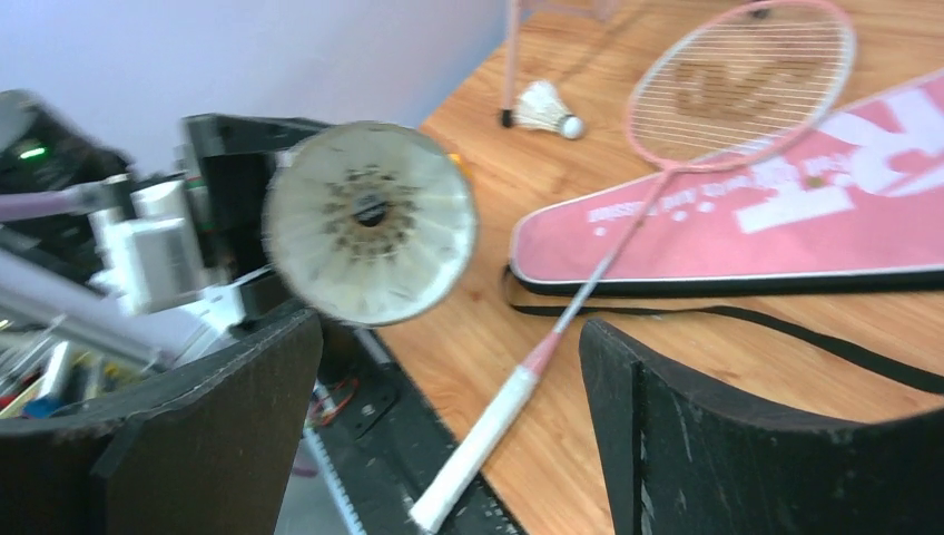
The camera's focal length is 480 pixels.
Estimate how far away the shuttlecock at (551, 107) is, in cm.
59.7
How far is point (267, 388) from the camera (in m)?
0.110
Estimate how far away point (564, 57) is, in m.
0.699
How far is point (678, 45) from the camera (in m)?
0.573
